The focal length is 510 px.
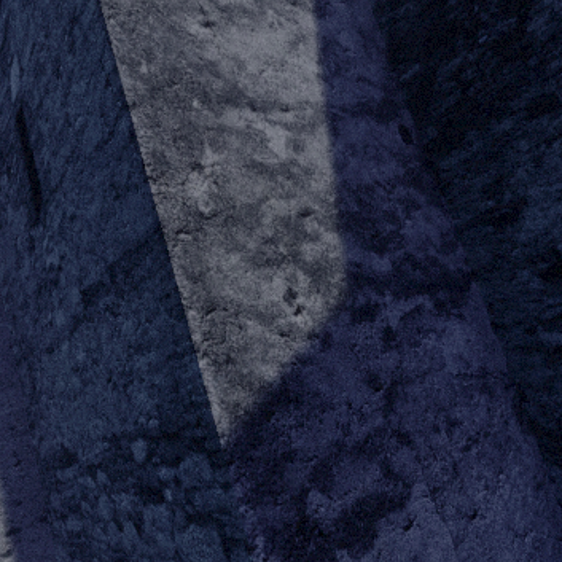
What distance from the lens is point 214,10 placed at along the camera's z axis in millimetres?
3102

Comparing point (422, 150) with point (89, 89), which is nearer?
point (89, 89)

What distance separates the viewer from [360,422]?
8.83 ft

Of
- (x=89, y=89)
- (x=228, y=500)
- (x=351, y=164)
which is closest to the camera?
(x=228, y=500)

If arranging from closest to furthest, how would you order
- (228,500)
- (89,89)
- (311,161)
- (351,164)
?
1. (228,500)
2. (89,89)
3. (311,161)
4. (351,164)

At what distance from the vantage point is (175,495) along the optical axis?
8.49 feet

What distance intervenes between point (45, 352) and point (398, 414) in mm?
2844

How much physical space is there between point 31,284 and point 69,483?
63.6 inches

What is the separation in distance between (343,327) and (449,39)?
2.43 metres

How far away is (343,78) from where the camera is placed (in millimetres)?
3679

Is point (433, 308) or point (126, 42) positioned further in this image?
point (433, 308)

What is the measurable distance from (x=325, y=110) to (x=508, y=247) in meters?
1.62

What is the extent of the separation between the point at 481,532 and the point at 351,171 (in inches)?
92.6

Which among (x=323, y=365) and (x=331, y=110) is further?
(x=331, y=110)

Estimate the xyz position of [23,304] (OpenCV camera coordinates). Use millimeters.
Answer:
(-2235, 211, 4486)

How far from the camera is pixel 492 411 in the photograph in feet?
11.2

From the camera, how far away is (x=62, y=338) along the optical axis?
12.2 ft

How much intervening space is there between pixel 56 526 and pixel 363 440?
129 inches

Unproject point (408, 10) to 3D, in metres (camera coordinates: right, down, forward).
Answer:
(1.01, -2.13, 4.01)

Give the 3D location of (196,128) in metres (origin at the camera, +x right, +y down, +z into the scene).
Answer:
(-0.44, -0.81, 2.71)

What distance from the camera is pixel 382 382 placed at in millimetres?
2887

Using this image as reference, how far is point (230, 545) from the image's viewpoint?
223 centimetres

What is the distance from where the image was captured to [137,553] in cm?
308
